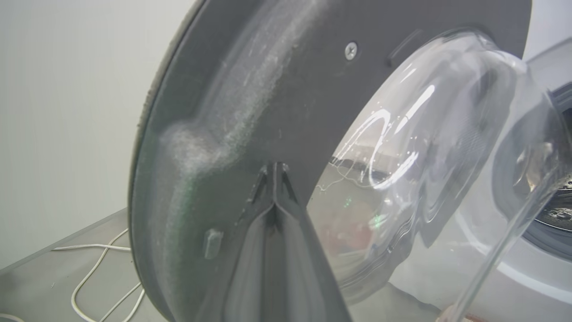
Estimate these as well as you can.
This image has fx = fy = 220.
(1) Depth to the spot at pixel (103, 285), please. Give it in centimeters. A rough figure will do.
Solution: Depth: 60 centimeters.
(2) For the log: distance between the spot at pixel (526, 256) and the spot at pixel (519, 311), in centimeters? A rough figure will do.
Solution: About 13 centimeters apart.
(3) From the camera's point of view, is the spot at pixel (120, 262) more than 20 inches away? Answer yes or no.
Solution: yes
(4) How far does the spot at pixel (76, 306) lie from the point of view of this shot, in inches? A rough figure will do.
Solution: About 21 inches from the camera.
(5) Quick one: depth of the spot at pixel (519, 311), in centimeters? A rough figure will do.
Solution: Its depth is about 41 centimeters.
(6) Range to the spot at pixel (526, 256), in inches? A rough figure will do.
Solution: Estimated at 15 inches.
